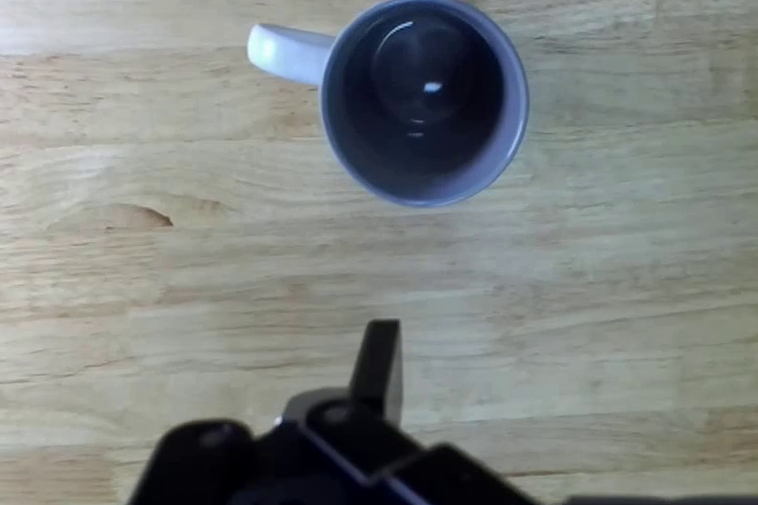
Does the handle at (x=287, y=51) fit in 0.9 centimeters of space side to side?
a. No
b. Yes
a
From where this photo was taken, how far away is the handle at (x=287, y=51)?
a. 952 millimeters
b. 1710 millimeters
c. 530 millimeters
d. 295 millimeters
d
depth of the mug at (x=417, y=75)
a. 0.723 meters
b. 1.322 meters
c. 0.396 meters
c
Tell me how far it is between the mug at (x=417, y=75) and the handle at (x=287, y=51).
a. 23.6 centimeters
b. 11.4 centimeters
b
